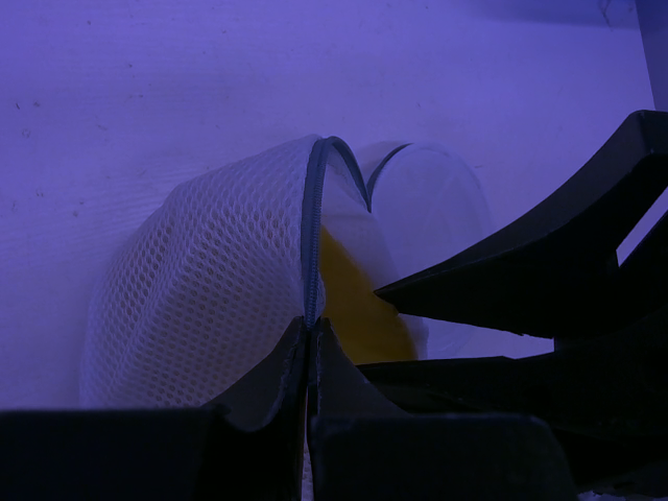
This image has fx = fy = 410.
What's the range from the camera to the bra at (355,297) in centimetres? 18.1cm.
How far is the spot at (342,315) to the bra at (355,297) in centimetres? 1.0cm.
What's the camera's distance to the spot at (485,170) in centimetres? 37.7cm.
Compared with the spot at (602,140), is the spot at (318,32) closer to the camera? Yes.
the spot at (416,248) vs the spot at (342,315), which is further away The spot at (416,248).
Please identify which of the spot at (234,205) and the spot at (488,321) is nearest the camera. The spot at (234,205).
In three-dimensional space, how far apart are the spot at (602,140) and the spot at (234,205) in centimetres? 51.5cm.
